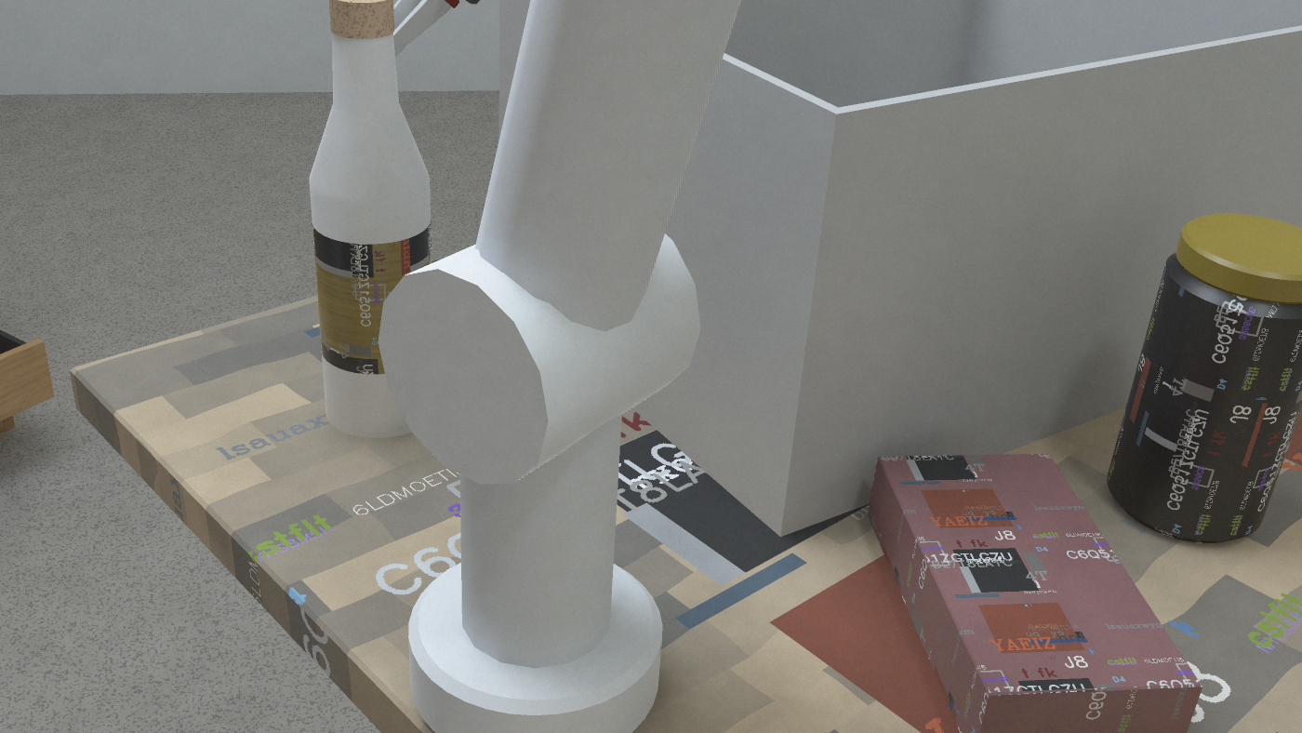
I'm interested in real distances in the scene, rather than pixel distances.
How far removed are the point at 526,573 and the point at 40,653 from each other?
1.300 metres

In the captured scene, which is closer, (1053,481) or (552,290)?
(552,290)

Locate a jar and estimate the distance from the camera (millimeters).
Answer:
[1215, 382], 642 millimeters

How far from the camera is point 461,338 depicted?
17.85 inches

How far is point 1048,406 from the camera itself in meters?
0.757

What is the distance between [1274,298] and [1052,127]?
0.420 ft

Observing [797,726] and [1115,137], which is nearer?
[797,726]

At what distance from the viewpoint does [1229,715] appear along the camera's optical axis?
0.582m

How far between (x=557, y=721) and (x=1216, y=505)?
1.175 ft

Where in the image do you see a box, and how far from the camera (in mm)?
[1024, 600], 582 mm

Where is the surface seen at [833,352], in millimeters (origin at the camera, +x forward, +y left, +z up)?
(633, -86, 7)

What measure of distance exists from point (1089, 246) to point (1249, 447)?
13.1cm

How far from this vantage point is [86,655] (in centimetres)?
159.4

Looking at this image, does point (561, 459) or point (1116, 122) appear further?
point (1116, 122)

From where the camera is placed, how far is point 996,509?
64.0 cm

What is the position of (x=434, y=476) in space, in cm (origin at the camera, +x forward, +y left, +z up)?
(70.2, 11.2, -5.7)

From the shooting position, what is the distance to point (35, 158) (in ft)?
9.443

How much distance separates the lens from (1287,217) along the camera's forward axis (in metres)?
0.810

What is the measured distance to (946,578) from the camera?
0.593 meters
